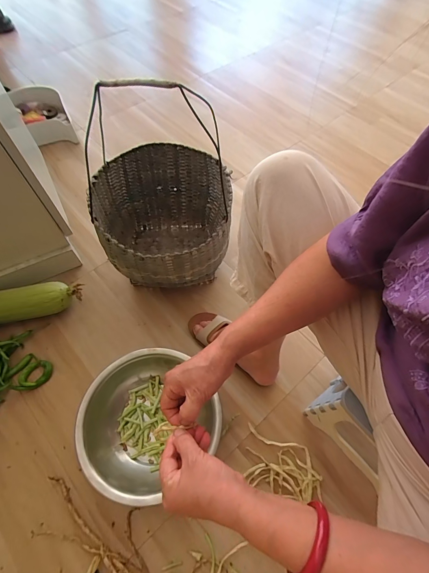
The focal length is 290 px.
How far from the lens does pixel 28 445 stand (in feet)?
1.990

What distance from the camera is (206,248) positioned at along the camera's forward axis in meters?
0.603

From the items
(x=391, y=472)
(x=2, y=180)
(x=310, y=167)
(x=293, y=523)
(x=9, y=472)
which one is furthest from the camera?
(x=2, y=180)

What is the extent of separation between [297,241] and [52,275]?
2.230ft

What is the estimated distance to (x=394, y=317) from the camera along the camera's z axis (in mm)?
270

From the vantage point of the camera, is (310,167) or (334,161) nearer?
(310,167)

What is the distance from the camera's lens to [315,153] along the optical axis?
1116mm

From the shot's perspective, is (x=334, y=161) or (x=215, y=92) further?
(x=215, y=92)

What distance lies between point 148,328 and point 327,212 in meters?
0.516

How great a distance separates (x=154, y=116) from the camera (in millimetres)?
1224

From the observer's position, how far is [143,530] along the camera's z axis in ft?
1.761

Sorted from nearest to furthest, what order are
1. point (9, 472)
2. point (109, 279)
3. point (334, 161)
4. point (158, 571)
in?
1. point (158, 571)
2. point (9, 472)
3. point (109, 279)
4. point (334, 161)

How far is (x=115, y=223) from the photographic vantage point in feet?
2.594

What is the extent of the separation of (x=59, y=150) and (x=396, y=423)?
4.108 ft

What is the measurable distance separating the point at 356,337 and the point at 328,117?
1.126 metres

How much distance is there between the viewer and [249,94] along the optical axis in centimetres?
127.2

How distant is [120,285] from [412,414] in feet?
2.311

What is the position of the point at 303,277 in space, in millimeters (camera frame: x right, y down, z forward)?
(112, -11, 363)

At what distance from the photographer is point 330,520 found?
27.8 centimetres

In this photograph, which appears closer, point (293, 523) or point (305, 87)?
point (293, 523)

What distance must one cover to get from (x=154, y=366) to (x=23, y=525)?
366 millimetres

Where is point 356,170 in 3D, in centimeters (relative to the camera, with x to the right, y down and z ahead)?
(50.3, -40.6, 103.0)

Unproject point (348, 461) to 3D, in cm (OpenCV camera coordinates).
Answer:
(28.3, 36.9, 59.2)
